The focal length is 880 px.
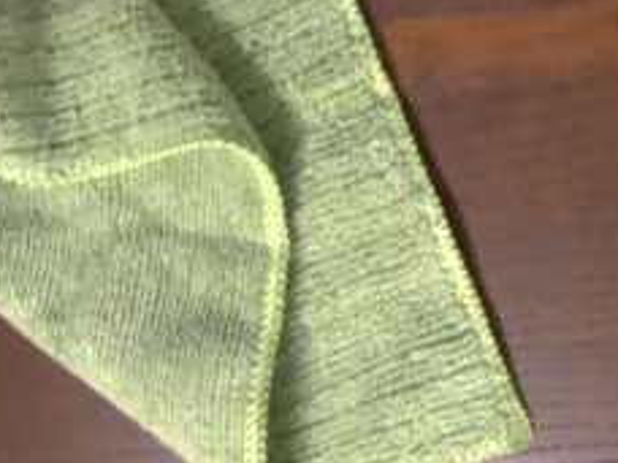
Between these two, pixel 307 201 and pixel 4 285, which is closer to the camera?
pixel 307 201

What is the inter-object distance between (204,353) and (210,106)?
0.063m

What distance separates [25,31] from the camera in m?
0.240

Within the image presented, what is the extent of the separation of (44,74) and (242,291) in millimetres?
73

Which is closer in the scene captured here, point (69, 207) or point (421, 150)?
point (421, 150)

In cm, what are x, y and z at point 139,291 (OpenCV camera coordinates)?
(-4.3, 1.6, 24.2)

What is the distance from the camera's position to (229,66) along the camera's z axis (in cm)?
22.7

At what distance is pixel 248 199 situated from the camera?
227mm

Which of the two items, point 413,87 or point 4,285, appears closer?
point 413,87

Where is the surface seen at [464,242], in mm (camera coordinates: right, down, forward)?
(38, 3, 208)

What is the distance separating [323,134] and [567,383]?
84mm

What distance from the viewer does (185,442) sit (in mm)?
237

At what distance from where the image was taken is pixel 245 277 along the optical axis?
0.230 meters

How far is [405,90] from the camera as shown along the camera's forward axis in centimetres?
21.1

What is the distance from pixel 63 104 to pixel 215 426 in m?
0.090

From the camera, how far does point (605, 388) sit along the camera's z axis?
19.9 centimetres

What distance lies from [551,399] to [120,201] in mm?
121

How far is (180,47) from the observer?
9.01 inches

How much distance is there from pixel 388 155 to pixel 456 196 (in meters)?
0.019

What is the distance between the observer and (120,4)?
0.768 ft

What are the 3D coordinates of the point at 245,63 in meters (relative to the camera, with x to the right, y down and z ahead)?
(-0.014, -0.041, 0.225)
